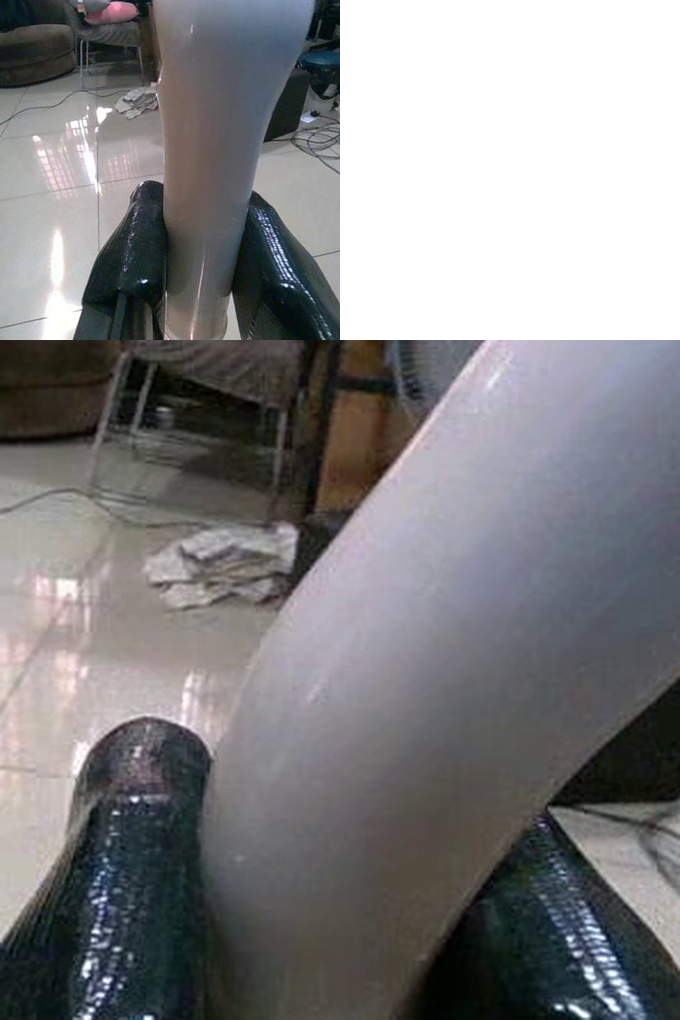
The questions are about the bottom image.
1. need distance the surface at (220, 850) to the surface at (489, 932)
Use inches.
0.8
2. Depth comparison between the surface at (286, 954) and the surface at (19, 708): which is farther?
surface at (19, 708)
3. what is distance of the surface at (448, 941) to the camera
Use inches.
2.7
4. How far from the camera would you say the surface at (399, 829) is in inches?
2.4
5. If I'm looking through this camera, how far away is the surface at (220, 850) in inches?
2.7
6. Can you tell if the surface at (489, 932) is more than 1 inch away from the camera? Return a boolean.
true
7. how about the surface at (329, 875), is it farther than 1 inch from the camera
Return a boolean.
true
